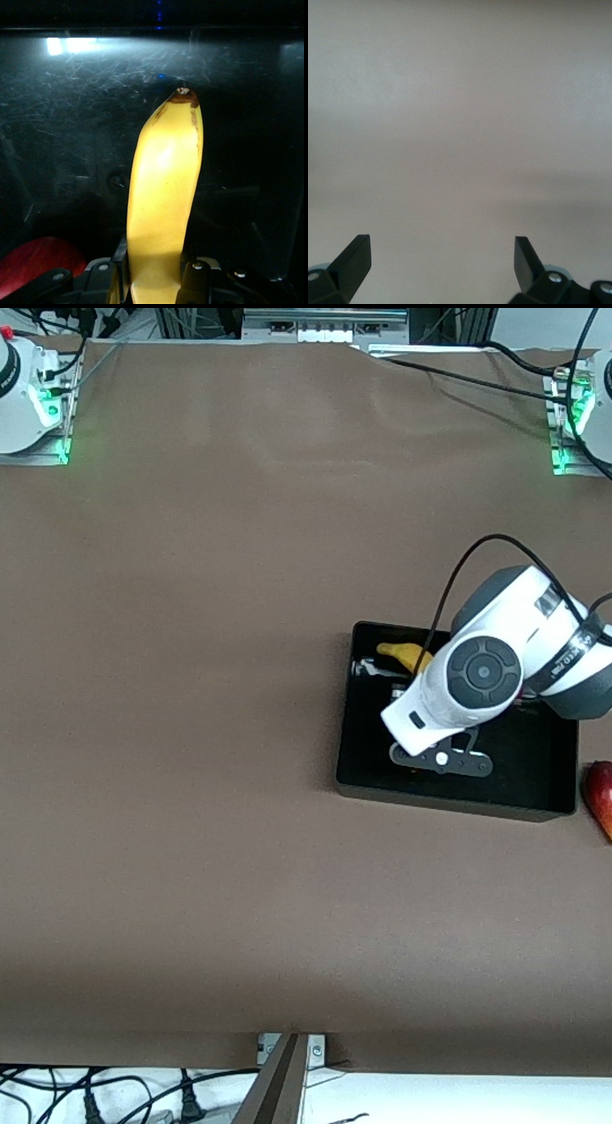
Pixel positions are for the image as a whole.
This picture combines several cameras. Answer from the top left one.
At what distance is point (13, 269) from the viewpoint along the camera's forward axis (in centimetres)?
17.4

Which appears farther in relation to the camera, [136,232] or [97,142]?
[97,142]

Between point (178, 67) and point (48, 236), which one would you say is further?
point (48, 236)

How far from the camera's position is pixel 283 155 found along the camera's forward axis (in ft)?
0.587

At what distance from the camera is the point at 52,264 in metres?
0.177

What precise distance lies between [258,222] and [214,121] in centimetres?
9.8

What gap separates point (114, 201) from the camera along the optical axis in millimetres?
201

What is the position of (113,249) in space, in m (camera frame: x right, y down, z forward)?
(-0.034, 0.086, 0.218)

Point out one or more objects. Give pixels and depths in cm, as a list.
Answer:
- red apple (21, 269): 17.1 cm
- yellow banana (161, 183): 11.5 cm

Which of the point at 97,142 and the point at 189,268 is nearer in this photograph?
the point at 189,268

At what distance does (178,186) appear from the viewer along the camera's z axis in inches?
4.57

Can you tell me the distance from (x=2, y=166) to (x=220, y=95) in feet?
0.562

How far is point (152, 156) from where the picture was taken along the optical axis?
0.369ft

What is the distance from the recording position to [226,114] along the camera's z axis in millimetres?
171

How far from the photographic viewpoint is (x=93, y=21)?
152mm

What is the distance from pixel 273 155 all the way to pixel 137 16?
135mm

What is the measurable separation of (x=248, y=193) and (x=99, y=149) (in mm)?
122

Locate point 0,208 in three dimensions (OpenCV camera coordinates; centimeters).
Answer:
(-12.3, 4.6, 20.9)
